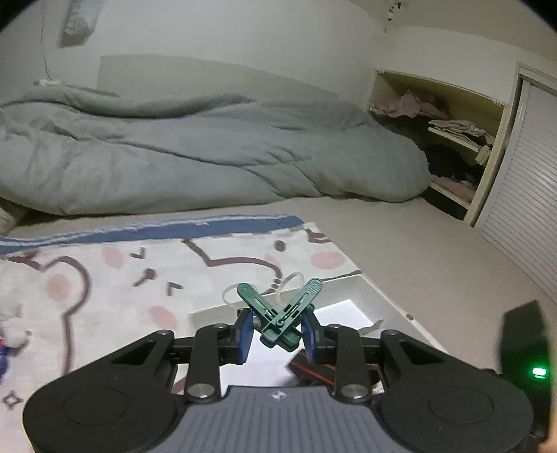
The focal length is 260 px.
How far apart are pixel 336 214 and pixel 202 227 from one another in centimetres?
40.5

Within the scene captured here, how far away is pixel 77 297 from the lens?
277 millimetres

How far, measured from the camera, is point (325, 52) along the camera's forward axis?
1012 mm

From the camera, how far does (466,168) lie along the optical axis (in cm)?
106.1

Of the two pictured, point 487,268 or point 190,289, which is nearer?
point 190,289

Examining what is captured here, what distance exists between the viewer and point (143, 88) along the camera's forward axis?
77.0cm

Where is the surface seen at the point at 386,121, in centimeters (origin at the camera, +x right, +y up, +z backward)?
(62.0, 76.2, -125.7)

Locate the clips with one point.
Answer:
(279, 314)

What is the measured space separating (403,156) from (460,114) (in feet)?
2.114

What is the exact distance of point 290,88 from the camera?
1.056 metres

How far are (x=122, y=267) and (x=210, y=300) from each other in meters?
0.145

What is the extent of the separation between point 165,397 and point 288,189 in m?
0.711

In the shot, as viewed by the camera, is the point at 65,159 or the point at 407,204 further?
the point at 407,204

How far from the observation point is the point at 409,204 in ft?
3.335

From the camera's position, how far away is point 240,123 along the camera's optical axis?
76.0 centimetres

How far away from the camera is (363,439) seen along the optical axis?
0.142 ft

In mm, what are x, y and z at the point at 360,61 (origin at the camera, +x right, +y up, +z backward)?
(460, 1084, -1114)

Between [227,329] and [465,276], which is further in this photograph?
[465,276]
